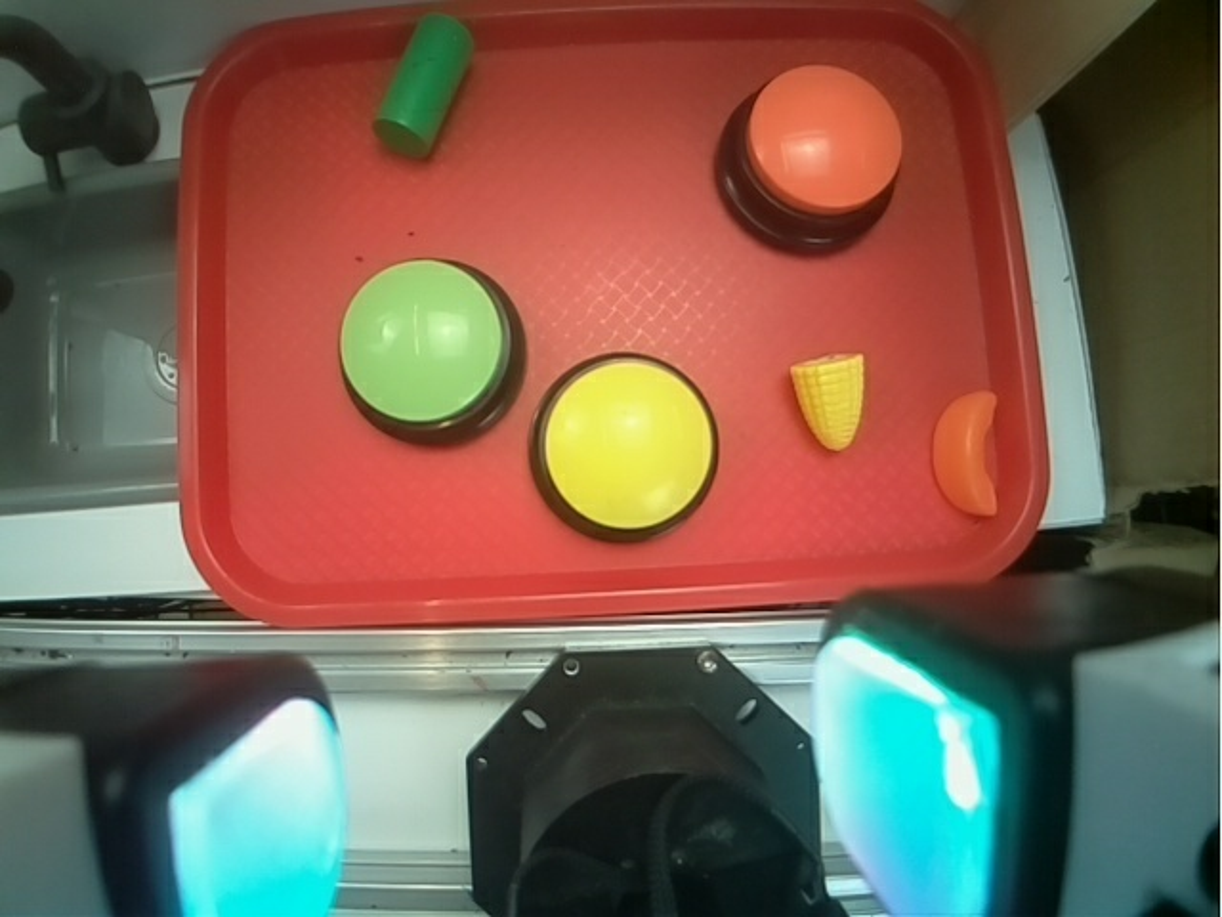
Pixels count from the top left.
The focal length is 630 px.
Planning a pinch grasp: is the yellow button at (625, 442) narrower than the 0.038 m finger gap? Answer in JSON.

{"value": false}

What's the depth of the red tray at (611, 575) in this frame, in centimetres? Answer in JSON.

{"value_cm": 30.4}

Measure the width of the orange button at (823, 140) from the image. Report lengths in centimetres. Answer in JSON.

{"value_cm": 7.5}

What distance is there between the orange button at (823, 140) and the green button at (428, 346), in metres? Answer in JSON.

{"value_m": 0.205}

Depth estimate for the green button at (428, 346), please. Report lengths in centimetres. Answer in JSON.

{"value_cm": 28.3}

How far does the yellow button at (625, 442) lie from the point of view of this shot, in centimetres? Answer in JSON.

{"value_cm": 27.8}

